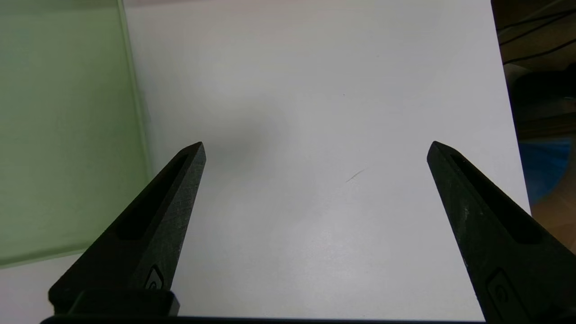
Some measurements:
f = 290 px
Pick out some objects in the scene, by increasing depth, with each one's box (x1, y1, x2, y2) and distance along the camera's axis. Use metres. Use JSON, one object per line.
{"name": "green plastic tray", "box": [0, 0, 149, 267], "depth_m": 0.273}
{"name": "blue object", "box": [519, 139, 572, 205], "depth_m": 1.226}

